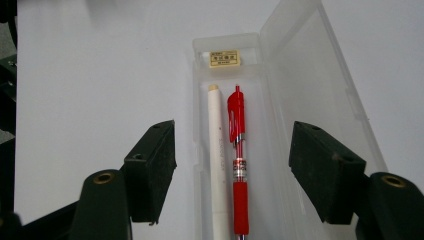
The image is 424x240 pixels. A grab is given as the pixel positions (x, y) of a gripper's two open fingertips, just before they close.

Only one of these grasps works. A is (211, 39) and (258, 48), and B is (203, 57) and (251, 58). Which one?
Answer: B

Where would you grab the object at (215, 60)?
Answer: [[225, 49], [226, 81]]

